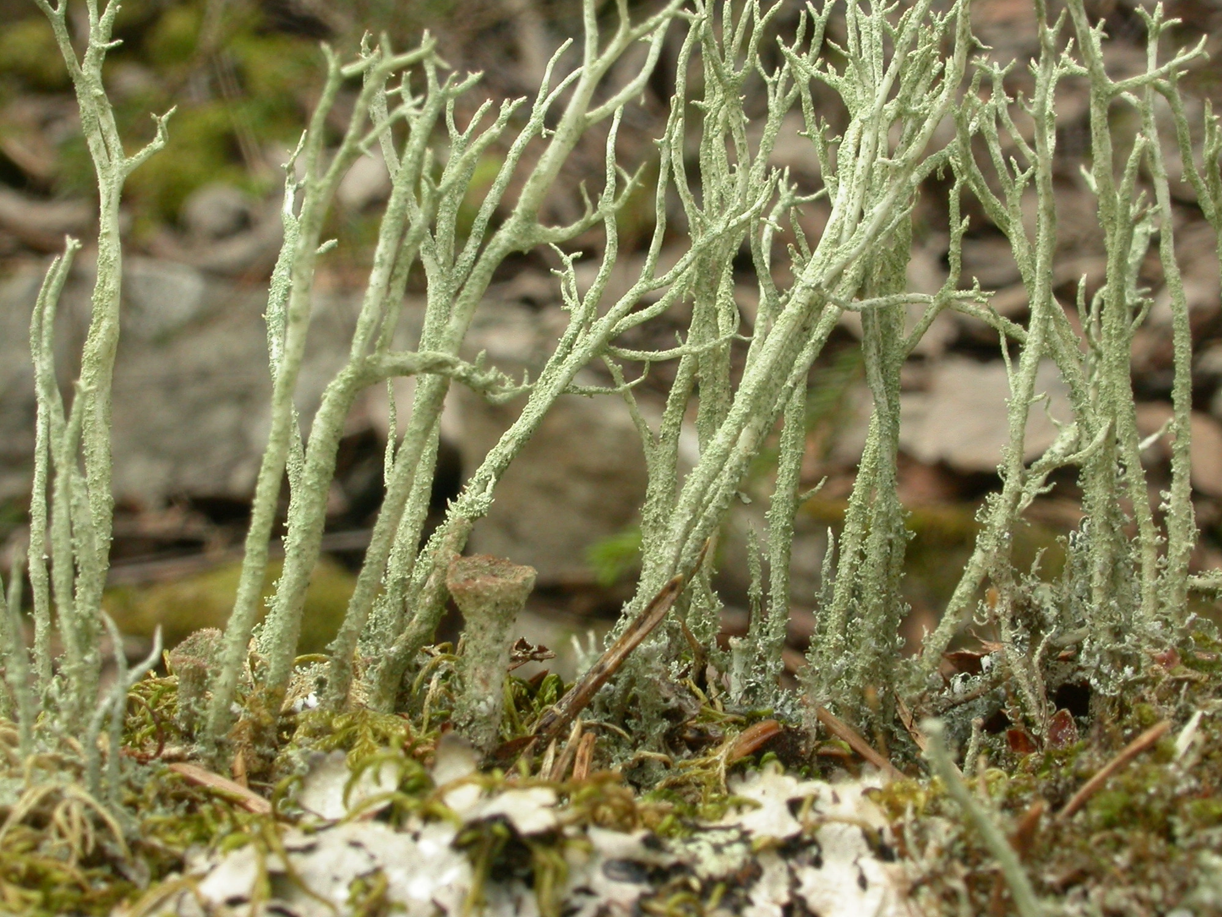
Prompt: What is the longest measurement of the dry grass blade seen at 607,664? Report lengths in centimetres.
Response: 1.8 centimeters.

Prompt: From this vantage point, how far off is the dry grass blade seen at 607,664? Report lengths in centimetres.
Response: 13.7 centimeters.

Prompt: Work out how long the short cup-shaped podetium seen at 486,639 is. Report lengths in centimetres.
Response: 1.5 centimeters.

